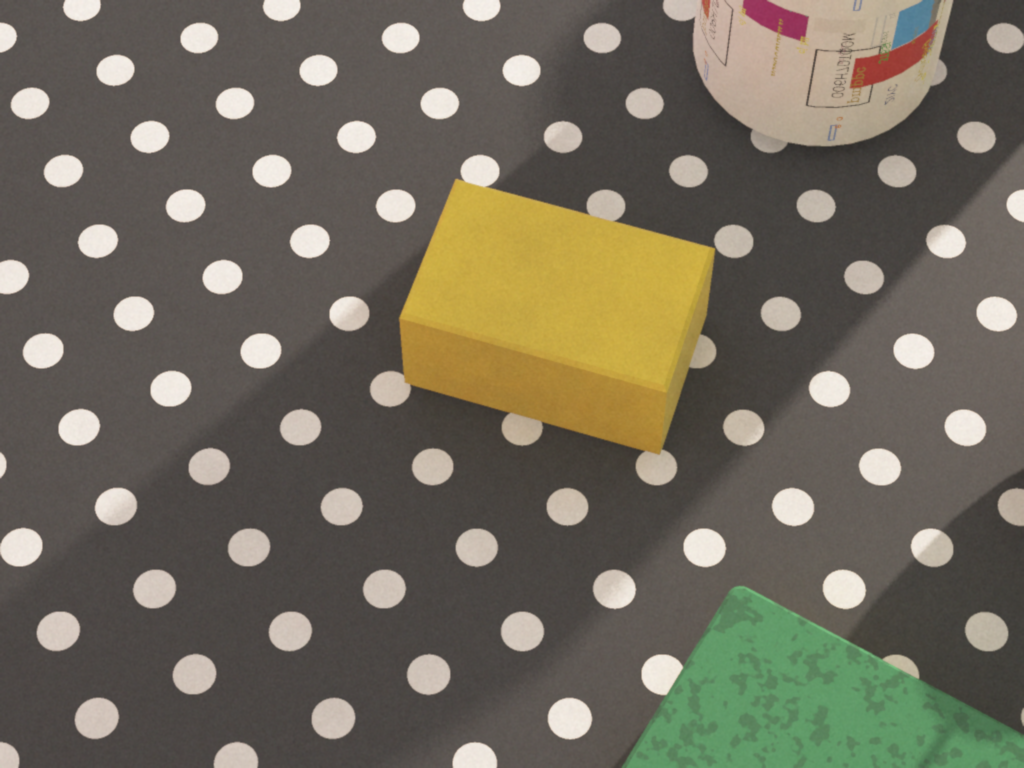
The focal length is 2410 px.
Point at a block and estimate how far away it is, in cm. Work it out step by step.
Position in the image: (556, 315)
Edge pixels: (417, 275), (693, 353)
Span in the image = sqrt((693 - 417)**2 + (353 - 275)**2) = 287 px
Real span ~ 6.9 cm
Depth = focal length * real span / span in the image = 2410 * 6.9 / 287 = 57.9 cm
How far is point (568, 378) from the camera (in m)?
0.58
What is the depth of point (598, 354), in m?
0.57
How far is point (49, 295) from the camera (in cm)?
61.8
